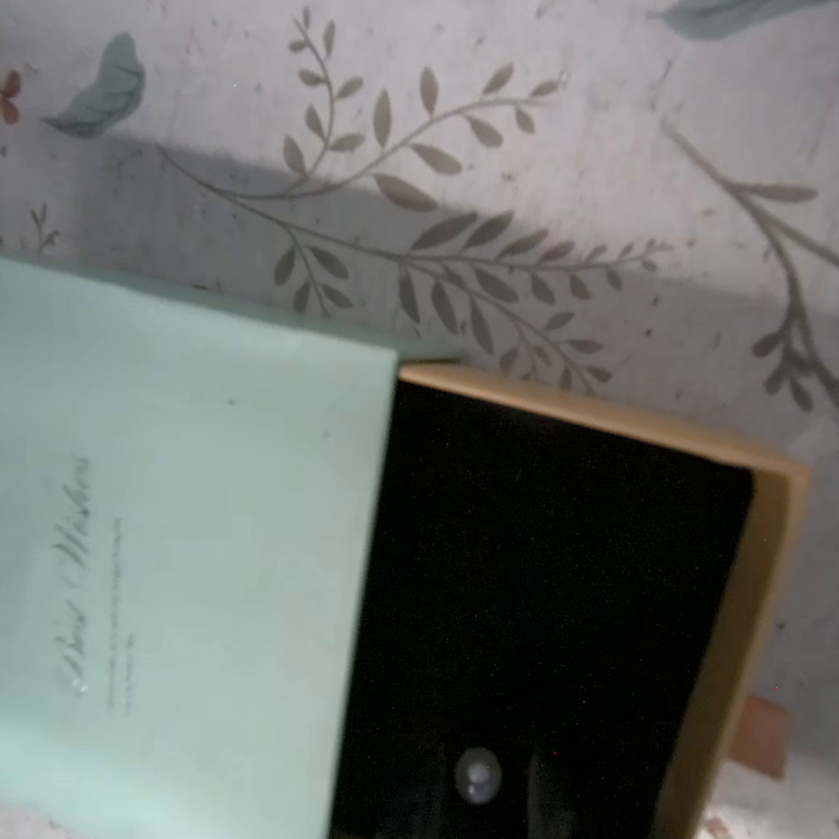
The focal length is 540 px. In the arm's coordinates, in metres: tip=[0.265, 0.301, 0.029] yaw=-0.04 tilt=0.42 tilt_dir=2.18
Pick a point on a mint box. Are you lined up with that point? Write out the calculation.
Mint box: pixel (117, 543)
Spot straight below the gripper: (519, 721)
Gap right in the image: about -0.062 m
Gap up in the image: about 0.040 m
Image right, in the arm's axes = (cos(yaw), sin(yaw)) = (cos(-0.04), sin(-0.04)) = (0.999, -0.040)
Image up, in the arm's axes = (-sin(yaw), cos(yaw)) = (0.040, 0.999)
Move = gap right * image right + gap up * image up = -0.062 * (0.999, -0.040) + 0.040 * (0.040, 0.999) = (-0.060, 0.042) m
Target = tip + move = (0.265, 0.301) + (-0.060, 0.042) = (0.205, 0.343) m
Length of the move = sqrt((-0.060)^2 + 0.042^2) = 0.073 m
Lined up (within 0.02 m)? 0.073 >= 0.02, so no
